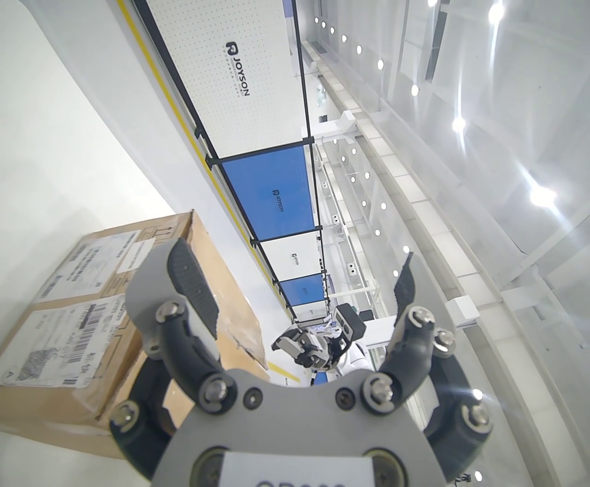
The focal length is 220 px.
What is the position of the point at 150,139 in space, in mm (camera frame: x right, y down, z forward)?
(-1052, -722, 1484)

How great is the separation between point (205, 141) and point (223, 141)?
29.6 centimetres

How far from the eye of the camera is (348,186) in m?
8.519

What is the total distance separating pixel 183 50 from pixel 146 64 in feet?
0.988

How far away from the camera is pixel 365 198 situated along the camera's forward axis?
844.6 centimetres

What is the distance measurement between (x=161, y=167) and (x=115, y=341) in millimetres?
1770

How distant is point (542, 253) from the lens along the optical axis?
3.784 m

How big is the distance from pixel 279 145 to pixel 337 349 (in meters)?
2.295

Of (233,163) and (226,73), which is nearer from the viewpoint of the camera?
(226,73)

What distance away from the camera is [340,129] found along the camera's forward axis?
759.1 centimetres

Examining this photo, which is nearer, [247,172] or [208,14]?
[208,14]

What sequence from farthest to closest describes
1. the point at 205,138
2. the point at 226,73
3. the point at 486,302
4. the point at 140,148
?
the point at 486,302
the point at 205,138
the point at 226,73
the point at 140,148

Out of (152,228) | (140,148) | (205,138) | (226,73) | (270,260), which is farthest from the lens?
(270,260)

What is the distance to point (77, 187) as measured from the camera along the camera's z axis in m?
0.299

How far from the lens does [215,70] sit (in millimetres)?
1748

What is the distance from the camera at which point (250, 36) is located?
1.604 meters

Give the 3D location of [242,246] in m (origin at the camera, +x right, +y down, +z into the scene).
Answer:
(-0.820, 0.048, 3.109)

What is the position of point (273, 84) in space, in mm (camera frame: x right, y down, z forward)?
(-247, -1395, 1883)

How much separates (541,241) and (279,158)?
197.37 inches

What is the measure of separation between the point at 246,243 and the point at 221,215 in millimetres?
859

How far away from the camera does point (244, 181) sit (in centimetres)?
262.0

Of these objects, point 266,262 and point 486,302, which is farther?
point 486,302

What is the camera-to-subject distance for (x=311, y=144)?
237.5cm
